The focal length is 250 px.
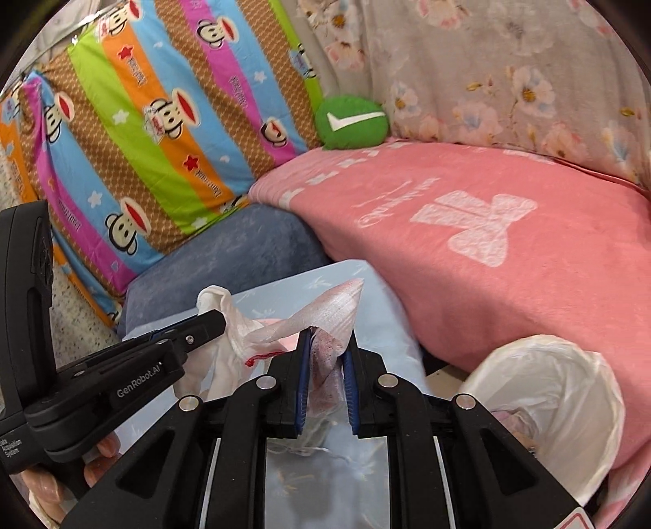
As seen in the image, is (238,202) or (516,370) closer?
(516,370)

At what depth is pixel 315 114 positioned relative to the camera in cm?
106.8

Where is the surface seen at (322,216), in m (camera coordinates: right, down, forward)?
(-0.011, -0.152, 0.655)

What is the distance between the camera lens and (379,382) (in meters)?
0.077

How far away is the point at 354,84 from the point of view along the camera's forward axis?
0.969 meters

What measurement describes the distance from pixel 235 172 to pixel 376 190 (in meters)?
0.636

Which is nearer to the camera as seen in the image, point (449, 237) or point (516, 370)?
point (516, 370)

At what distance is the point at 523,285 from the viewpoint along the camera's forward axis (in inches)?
11.20

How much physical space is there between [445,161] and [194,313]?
33.24 inches

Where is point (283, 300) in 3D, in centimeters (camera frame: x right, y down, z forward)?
(-8.4, 5.2, 48.1)

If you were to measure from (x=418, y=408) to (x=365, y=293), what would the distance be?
37.4 centimetres

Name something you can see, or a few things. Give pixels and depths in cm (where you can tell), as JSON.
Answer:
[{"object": "striped monkey-print pillow", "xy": [142, 134], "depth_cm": 62.5}, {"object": "white bag", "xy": [569, 366]}, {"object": "pinkish-white crinkled wrapper", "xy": [337, 309], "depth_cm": 12.2}, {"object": "green round plush", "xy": [351, 122], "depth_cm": 102.5}]

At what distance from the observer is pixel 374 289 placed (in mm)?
440

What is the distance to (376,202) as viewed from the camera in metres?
0.583

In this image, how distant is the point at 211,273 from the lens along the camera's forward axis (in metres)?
0.698

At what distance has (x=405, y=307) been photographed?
0.510 metres

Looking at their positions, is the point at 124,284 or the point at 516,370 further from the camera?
the point at 124,284

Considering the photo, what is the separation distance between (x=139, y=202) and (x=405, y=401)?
1.046m
